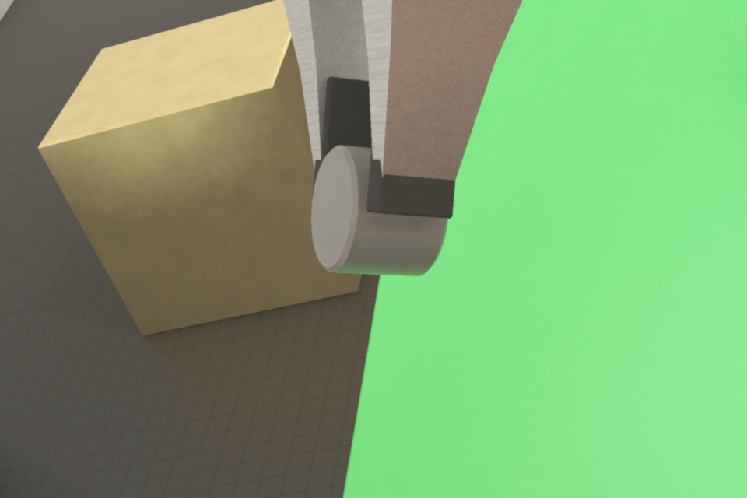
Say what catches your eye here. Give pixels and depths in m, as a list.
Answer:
- cylinder (363, 230): 0.270 m

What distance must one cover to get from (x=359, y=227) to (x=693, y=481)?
0.999ft

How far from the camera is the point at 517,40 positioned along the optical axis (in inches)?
36.61

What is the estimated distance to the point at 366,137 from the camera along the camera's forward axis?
30.1 cm

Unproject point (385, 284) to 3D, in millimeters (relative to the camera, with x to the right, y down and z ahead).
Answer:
(7, 21, 717)

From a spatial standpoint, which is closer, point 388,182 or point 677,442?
point 388,182

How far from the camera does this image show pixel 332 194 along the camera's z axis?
11.10 inches

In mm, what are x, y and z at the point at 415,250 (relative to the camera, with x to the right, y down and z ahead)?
(10, 0, 278)

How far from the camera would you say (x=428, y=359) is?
646mm

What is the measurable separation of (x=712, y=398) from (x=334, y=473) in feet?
4.822

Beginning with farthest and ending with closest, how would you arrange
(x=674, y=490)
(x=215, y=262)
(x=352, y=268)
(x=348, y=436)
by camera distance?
(x=215, y=262)
(x=348, y=436)
(x=674, y=490)
(x=352, y=268)

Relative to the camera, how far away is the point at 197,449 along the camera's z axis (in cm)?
214.5

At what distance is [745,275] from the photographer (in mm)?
617

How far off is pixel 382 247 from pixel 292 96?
1981mm

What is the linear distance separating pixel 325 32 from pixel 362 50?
11mm

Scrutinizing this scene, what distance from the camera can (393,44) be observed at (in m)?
0.252

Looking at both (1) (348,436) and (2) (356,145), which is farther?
(1) (348,436)

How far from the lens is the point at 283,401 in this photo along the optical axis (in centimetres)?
217.6
